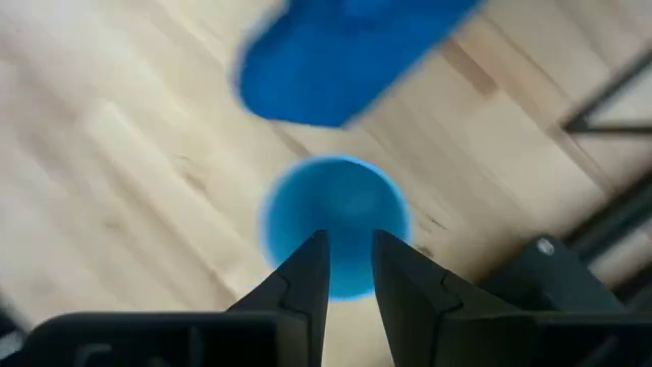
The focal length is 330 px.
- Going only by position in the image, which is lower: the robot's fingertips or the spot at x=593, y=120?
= the robot's fingertips
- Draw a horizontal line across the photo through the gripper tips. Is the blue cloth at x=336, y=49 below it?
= no
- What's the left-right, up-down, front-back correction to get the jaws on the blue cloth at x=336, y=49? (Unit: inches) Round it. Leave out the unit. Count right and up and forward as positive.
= 0, 3, 7
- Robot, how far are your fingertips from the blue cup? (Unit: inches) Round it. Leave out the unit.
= 6
